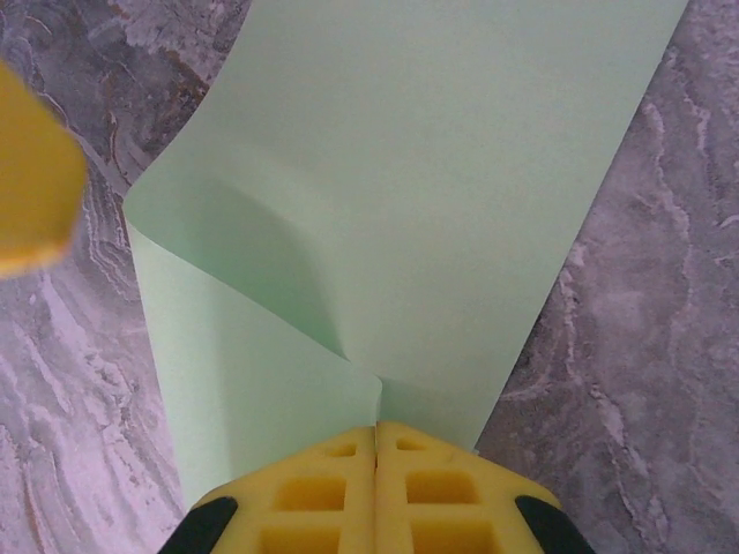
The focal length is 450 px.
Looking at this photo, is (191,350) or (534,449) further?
(191,350)

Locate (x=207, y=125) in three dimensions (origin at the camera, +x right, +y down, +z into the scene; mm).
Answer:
(-43, -40, 118)

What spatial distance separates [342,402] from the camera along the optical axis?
99 mm

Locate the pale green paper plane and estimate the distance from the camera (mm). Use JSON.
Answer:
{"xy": [439, 173], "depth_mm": 100}

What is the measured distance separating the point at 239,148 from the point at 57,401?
0.09 metres

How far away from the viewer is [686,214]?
0.09 m

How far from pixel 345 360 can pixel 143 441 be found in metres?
0.06

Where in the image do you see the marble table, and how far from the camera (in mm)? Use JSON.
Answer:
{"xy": [658, 346], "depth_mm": 85}

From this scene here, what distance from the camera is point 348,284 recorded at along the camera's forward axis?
10.3cm

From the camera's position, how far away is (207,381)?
109mm

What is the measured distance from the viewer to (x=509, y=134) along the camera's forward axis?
0.10 metres

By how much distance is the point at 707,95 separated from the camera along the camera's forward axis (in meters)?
0.09

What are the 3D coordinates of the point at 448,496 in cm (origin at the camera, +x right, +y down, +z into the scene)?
(1.2, 3.5, 7.2)

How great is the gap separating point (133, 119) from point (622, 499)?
0.15 meters

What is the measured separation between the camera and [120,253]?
12.2 cm

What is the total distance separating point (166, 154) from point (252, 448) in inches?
3.14

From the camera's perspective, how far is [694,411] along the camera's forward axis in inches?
3.24

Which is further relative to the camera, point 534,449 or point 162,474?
point 162,474
